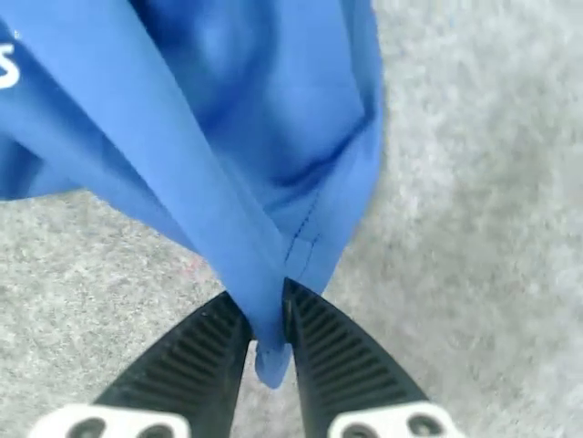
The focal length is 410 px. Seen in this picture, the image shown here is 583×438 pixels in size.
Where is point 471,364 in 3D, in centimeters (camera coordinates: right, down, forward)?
(8.8, 7.5, 21.3)

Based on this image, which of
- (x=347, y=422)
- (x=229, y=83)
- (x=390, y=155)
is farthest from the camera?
(x=390, y=155)

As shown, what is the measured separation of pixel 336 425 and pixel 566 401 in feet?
0.718

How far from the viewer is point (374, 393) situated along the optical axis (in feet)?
0.278

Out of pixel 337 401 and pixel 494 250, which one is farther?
pixel 494 250

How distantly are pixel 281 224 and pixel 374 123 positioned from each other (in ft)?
0.169

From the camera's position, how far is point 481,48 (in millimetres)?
156

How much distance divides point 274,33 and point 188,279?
0.351ft

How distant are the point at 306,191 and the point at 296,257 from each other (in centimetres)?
2.6

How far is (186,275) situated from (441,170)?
118 mm

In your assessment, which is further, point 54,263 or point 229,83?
point 54,263

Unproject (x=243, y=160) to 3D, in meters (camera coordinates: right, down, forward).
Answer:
(-0.021, -0.022, 0.152)

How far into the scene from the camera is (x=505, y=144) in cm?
17.1

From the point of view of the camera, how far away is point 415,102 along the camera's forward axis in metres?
0.161

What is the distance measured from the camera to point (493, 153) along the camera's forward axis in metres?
0.172

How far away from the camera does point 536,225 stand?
186mm

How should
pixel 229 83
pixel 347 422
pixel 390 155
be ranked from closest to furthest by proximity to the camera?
1. pixel 347 422
2. pixel 229 83
3. pixel 390 155

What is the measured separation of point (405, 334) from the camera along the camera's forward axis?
20.2 cm

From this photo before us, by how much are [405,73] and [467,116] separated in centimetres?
3.2

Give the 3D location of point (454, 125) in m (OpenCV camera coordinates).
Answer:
(0.062, -0.038, 0.166)

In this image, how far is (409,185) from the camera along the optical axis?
17.4 centimetres

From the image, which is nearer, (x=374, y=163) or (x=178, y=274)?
(x=374, y=163)

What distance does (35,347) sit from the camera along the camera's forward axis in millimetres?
187
